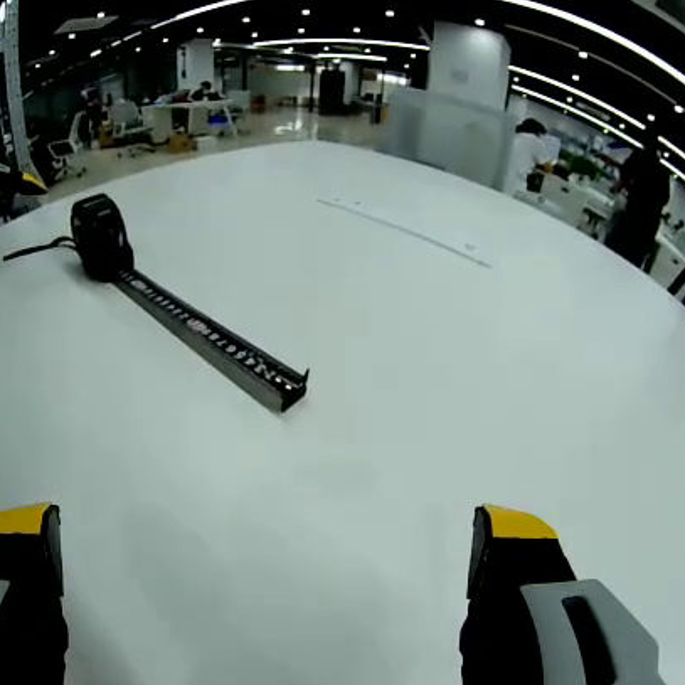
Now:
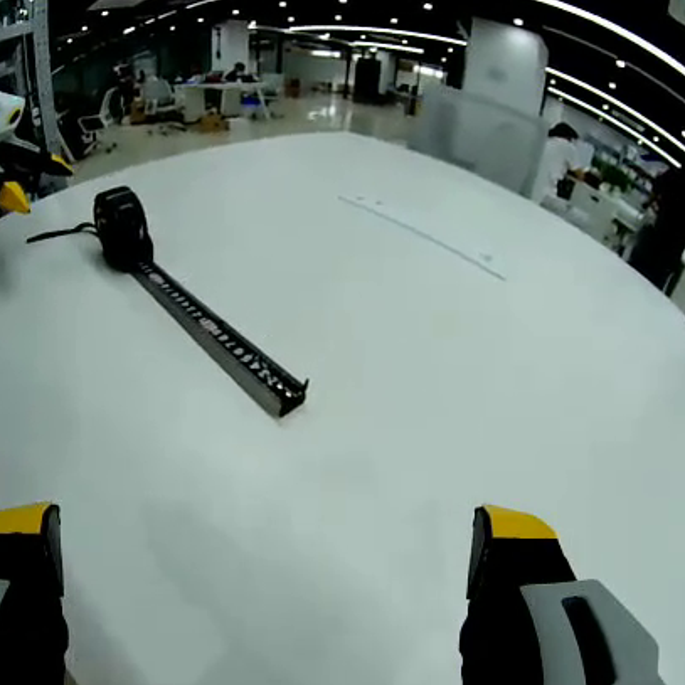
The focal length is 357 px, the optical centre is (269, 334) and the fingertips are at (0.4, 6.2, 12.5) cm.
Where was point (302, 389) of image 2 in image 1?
[302, 381]
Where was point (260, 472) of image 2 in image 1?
[264, 470]
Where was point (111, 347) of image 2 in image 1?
[96, 355]
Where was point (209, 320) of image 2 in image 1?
[197, 321]
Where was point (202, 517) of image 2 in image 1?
[197, 519]
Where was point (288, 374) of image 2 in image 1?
[287, 367]
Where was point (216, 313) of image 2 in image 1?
[204, 313]
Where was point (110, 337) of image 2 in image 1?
[94, 345]
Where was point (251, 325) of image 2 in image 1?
[241, 324]
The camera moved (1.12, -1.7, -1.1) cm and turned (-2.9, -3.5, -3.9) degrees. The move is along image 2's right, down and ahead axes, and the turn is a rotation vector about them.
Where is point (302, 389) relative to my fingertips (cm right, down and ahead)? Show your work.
Match in image 1: (302, 381)
Lens distortion: small
Corrected for the turn = (302, 381) rotated by (2.9, 3.5, 3.9) degrees = (321, 366)
Parallax in y = 366 - 389 = -23 px
Pixels from centre = 366 - 334 = 32 px
Depth = (focal length * move down - pixels from centre * move ahead) / parallax = (357 * (-1.7) - 32 * (-1.1)) / (-23) = (-606.9 - (-35.2)) / (-23) = -571.7 / (-23) = 24.9 cm
Right of the camera = (x - centre x) * depth / focal length = (302 - 269) * 24.9 / 357 = 2.3 cm
Down from the camera = (y - centre y) * depth / focal length = (389 - 334) * 24.9 / 357 = 3.8 cm
Offset = (right, down, depth) - fingertips = (2.3, 3.8, 24.9) - (0.4, 6.2, 12.5) = (1.9, -2.4, 12.4) cm
Would closing now pinch that exact spot? no
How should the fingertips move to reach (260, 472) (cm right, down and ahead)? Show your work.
Match in image 1: (264, 470)
Lens distortion: small
Corrected for the turn = (264, 470) rotated by (2.9, 3.5, 3.9) degrees = (277, 450)
Parallax in y = 450 - 472 = -22 px
Pixels from centre = 450 - 334 = 116 px
Depth = (focal length * move down - pixels from centre * move ahead) / parallax = (357 * (-1.7) - 116 * (-1.1)) / (-22) = (-606.9 - (-127.6)) / (-22) = -479.3 / (-22) = 21.8 cm
Right of the camera ~ -0.6 cm
Down from the camera ~ 8.8 cm
Offset = (right, down, depth) - fingertips = (-0.6, 8.8, 21.8) - (0.4, 6.2, 12.5) = (-1.0, 2.6, 9.3) cm
Would closing now pinch that exact spot? no
